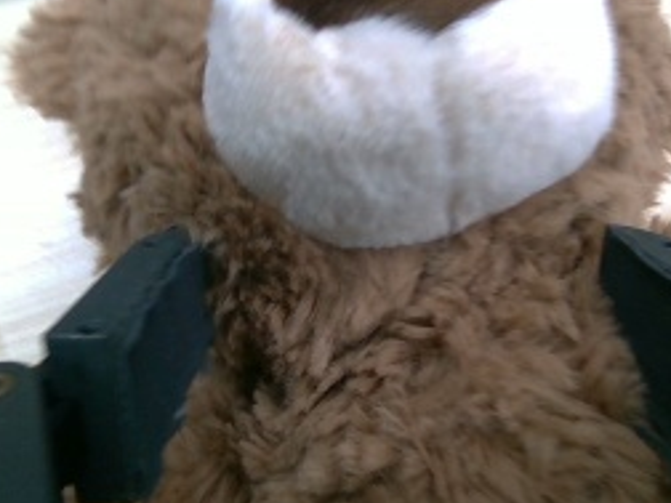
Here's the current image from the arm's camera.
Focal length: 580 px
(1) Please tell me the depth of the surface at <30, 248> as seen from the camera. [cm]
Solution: Roughly 18.3 cm
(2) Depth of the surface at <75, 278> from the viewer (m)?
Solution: Roughly 0.181 m
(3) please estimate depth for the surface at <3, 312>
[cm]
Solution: Roughly 17.6 cm
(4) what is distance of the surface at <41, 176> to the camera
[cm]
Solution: Roughly 19.1 cm
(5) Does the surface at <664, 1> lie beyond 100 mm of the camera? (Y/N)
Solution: Y
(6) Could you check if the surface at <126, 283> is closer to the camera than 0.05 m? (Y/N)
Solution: N
